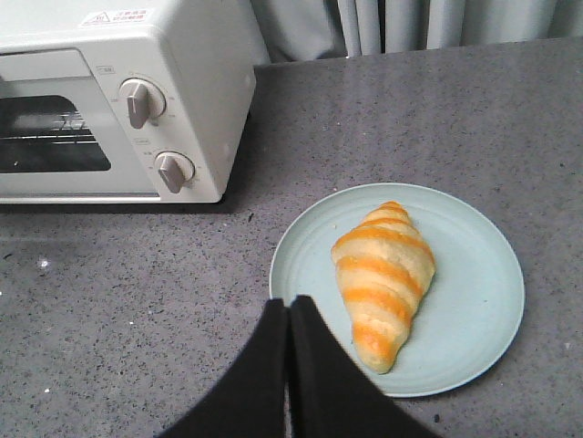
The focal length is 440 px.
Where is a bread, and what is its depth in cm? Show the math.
Position in the image: (383, 259)
Endpoints: (370, 213), (404, 341)
Size in pixels = sqrt((404 - 370)**2 + (341 - 213)**2) = 132 px
Physical size ~ 11.3 cm
Depth = focal length * physical size / size in pixels = 440 * 11.3 / 132 = 37.7 cm
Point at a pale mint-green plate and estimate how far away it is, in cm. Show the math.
Position in the image: (466, 321)
Endpoints: (316, 203), (497, 359)
Size in pixels = sqrt((497 - 316)**2 + (359 - 203)**2) = 239 px
Physical size ~ 19.7 cm
Depth = focal length * physical size / size in pixels = 440 * 19.7 / 239 = 36.3 cm
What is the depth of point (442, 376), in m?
0.32
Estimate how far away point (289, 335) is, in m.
0.09
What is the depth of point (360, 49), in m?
0.64
